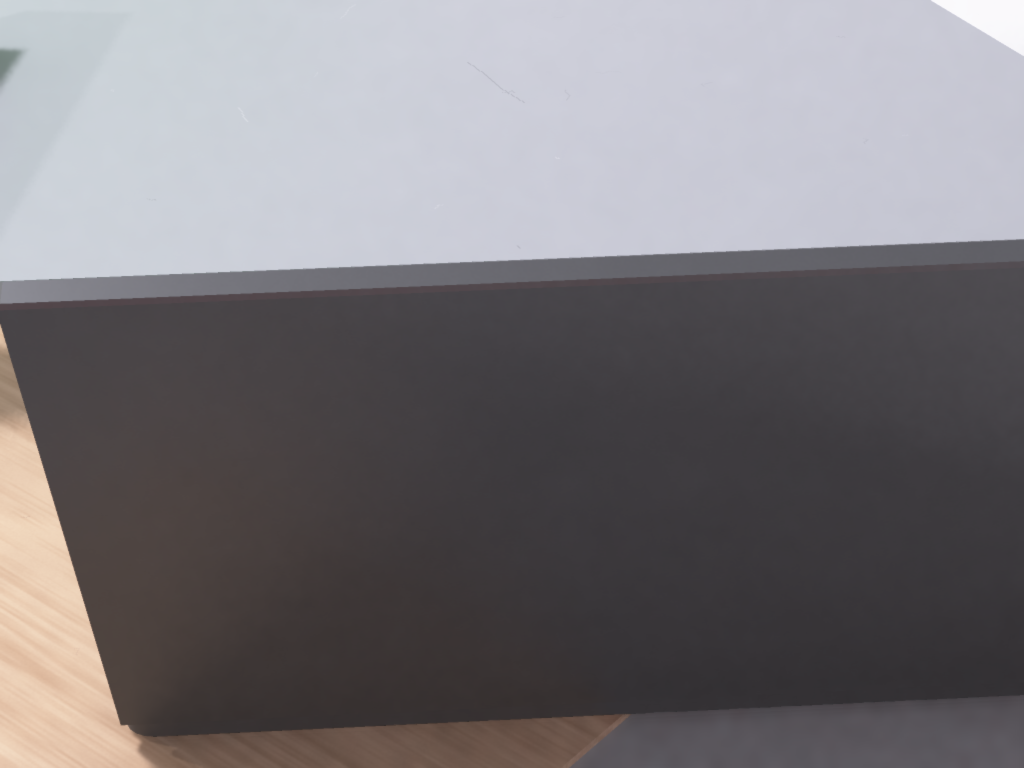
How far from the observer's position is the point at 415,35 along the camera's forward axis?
103.4 cm

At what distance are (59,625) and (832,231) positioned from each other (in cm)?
35.5

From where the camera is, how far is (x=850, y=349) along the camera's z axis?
498mm

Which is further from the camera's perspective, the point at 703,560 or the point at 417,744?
the point at 417,744

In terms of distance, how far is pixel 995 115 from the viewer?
37.52 inches

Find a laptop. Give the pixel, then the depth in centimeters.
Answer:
(538, 483), 53.5 centimeters

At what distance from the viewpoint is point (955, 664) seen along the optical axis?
619 millimetres

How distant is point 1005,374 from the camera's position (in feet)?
1.671

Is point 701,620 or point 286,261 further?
point 286,261

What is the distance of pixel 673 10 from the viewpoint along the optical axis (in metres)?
1.052

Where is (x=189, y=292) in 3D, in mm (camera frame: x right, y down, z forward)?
(-69, -19, 472)

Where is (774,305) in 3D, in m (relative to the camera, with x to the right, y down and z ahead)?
(0.057, -0.017, 0.484)

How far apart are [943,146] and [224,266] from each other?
1.002 ft

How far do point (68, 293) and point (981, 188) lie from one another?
1.691ft

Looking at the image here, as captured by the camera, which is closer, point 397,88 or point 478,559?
point 478,559

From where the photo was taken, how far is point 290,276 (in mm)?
475

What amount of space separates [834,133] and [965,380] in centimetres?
44.5

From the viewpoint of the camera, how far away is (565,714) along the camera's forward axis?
2.064 feet
